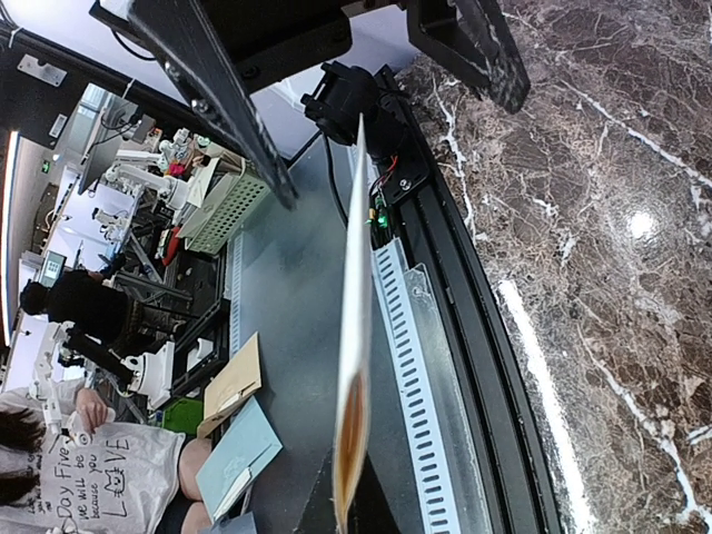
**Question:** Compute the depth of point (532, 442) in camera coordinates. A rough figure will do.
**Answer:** Approximately 0.26 m

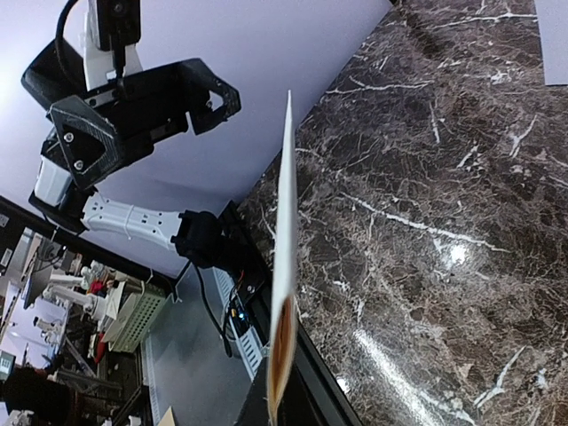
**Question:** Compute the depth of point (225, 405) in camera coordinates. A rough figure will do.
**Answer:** Approximately 0.44 m

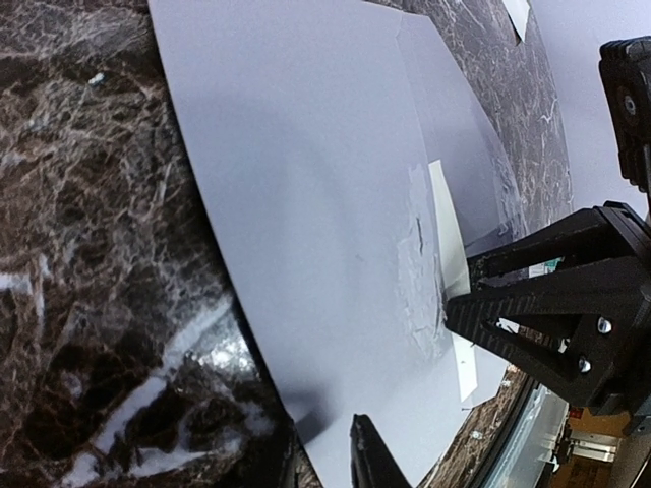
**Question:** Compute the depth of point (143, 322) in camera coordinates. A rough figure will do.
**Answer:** Approximately 0.07 m

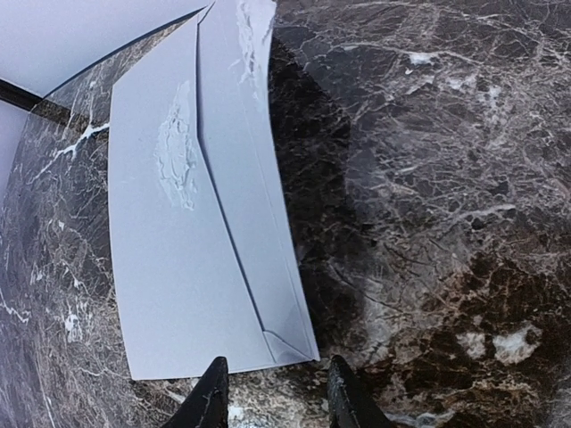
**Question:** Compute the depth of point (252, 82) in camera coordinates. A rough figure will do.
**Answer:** Approximately 0.14 m

